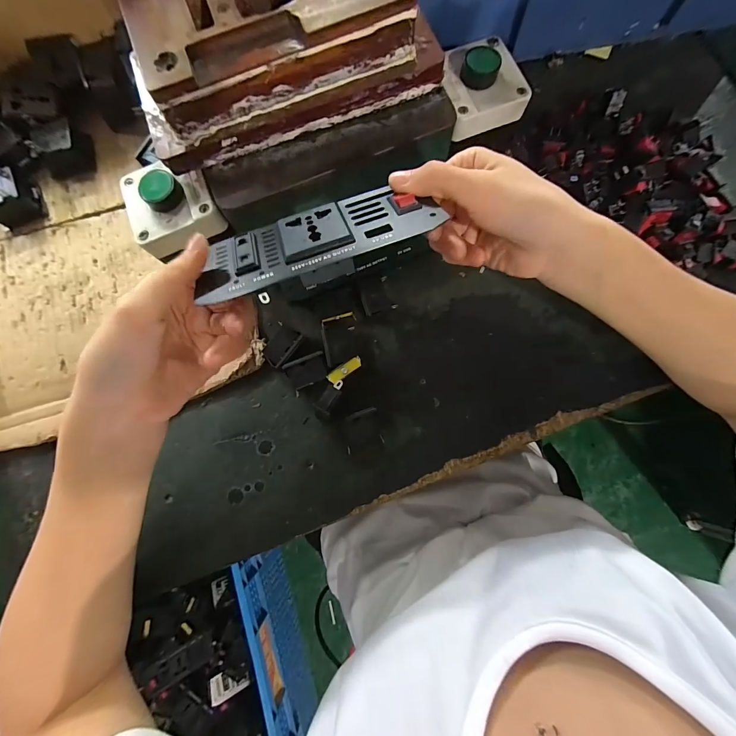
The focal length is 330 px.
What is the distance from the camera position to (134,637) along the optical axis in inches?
28.29

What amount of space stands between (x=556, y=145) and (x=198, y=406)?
393 millimetres

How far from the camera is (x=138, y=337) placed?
6.95 inches

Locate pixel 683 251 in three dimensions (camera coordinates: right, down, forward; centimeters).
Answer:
(25.5, -9.4, 27.0)

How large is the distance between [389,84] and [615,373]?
281 mm

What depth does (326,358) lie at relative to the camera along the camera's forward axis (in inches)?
10.87

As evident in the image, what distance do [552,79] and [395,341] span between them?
30.0 cm

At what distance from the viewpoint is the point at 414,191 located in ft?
0.64

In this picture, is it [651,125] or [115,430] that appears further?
[651,125]

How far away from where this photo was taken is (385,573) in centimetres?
33.9

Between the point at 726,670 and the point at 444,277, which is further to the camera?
the point at 444,277

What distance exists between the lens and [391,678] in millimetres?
194

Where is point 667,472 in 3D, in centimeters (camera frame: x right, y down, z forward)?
(79.8, 27.8, 88.9)

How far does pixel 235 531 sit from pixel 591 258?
317 millimetres

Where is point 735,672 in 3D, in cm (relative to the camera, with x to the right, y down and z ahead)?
(16.5, 13.6, 15.0)

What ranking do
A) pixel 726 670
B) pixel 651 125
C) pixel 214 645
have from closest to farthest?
pixel 726 670 → pixel 651 125 → pixel 214 645

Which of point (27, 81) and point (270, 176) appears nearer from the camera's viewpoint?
point (270, 176)

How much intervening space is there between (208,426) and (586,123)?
1.415 ft

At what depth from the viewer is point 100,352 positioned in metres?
0.17

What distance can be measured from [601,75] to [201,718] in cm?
122.2

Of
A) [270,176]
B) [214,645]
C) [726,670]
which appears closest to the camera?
[726,670]

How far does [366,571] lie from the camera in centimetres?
35.6

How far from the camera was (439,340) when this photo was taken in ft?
0.95
